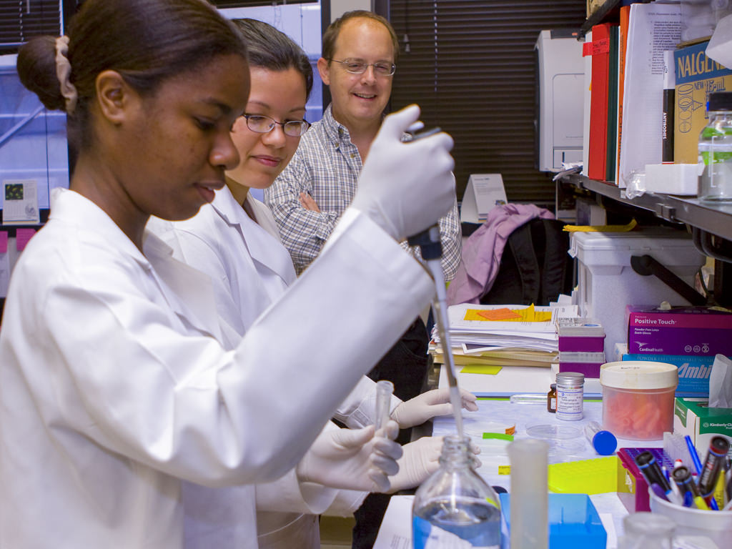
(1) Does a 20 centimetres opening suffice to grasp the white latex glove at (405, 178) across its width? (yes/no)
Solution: yes
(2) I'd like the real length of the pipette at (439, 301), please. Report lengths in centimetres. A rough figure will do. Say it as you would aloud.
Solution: thirty-nine centimetres
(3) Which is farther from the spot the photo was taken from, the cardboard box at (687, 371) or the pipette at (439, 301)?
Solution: the cardboard box
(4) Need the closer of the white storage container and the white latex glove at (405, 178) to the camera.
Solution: the white latex glove
